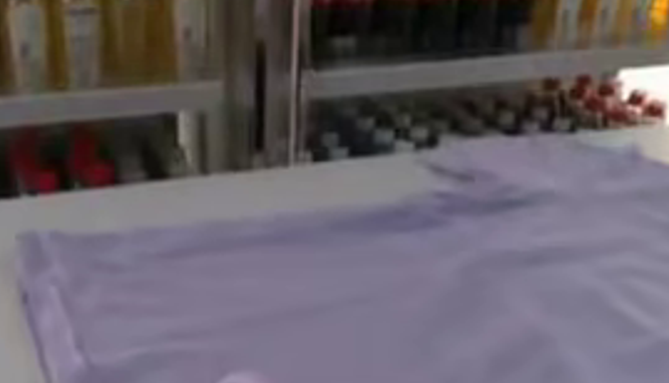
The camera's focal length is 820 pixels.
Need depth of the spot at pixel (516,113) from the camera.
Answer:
61.3 inches.
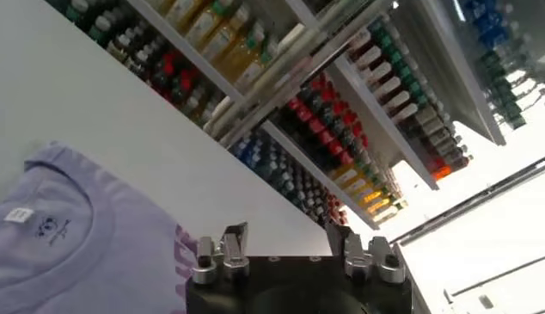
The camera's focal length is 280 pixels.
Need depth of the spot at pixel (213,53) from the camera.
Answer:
37.9 inches.
